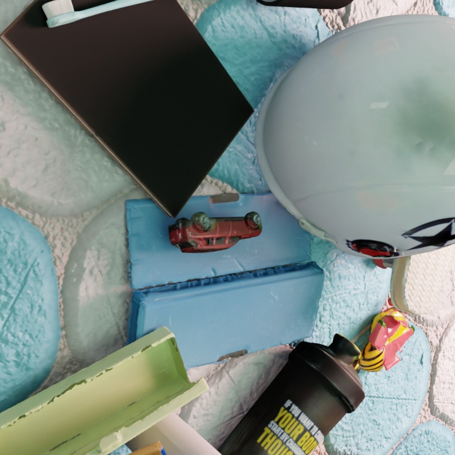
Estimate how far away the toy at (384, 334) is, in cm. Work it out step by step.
Endpoints: (392, 304), (358, 369)
Physical size ≈ 9.6 cm
Size in pixels = √((392 − 358)² + (369 − 304)²) = 73 px
Focal length ≈ 580 px
Distance = focal length × physical size ÷ size in pixels = 580 × 9.6 ÷ 73 = 76.3 cm
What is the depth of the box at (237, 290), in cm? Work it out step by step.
Endpoints: (129, 280), (323, 280)
Physical size ≈ 19.7 cm
Size in pixels = 323 − 129 = 194 px
Distance = focal length × physical size ÷ size in pixels = 580 × 19.7 ÷ 194 = 58.9 cm
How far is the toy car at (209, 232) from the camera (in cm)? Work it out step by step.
Endpoints: (168, 234), (262, 229)
Physical size ≈ 8.7 cm
Size in pixels = √((262 − 168)² + (234 − 229)²) = 94 px
Distance = focal length × physical size ÷ size in pixels = 580 × 8.7 ÷ 94 = 53.7 cm
